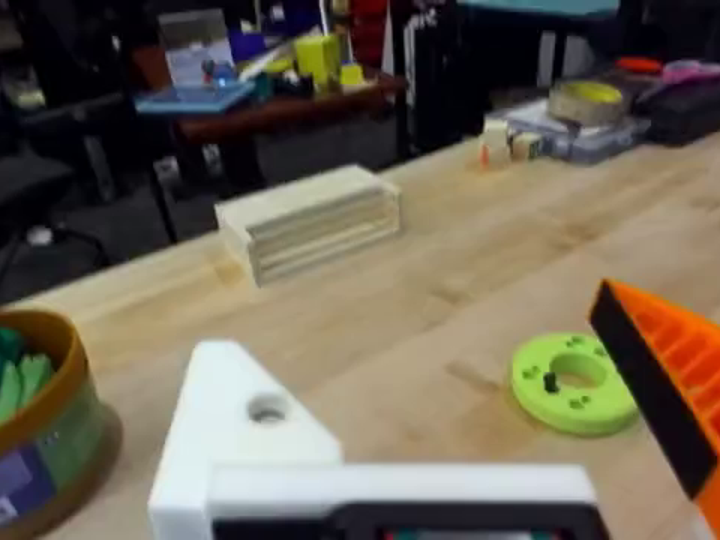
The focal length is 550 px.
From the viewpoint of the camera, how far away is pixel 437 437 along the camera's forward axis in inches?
14.83

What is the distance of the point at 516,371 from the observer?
1.307 feet

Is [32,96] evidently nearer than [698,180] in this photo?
No

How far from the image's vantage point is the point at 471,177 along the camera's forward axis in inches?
29.17

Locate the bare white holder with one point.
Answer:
(246, 435)

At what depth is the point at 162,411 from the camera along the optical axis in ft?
1.37

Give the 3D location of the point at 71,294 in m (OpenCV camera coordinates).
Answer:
(-0.309, 0.027, 0.574)

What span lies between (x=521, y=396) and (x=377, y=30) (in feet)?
13.43

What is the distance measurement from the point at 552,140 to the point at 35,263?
2.49 m

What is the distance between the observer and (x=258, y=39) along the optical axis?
191.1 cm

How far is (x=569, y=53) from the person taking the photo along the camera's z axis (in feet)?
10.22

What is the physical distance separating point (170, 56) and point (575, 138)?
1.44 meters

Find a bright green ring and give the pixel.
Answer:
(572,381)

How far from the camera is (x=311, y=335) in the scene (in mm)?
483

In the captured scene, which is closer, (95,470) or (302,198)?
(95,470)

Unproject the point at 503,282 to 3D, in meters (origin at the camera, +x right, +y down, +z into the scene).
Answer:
(0.136, 0.012, 0.526)

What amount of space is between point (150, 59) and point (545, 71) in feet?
6.75

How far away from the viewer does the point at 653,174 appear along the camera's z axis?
699mm

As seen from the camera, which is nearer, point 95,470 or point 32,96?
point 95,470
